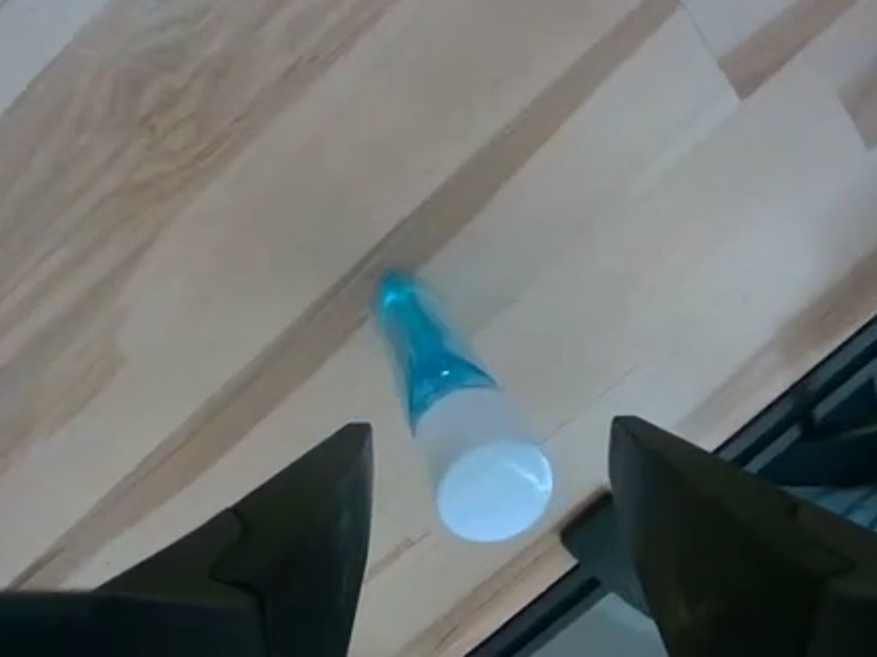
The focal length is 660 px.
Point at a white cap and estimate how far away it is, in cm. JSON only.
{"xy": [453, 441], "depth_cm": 12.1}
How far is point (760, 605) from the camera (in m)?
0.065
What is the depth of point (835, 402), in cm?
24.0
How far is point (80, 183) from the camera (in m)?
0.170
